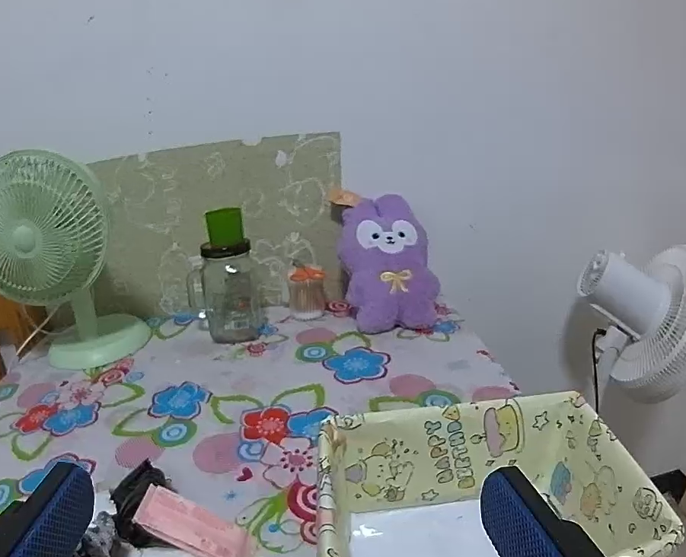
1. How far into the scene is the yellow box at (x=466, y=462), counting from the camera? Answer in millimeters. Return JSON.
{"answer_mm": 313}
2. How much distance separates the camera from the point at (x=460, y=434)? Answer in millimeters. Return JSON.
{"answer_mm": 308}
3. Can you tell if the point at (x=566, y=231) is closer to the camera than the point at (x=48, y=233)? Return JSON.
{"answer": false}
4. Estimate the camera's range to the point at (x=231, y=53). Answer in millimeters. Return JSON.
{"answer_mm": 673}
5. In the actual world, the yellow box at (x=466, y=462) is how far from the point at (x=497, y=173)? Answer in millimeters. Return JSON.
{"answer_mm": 590}
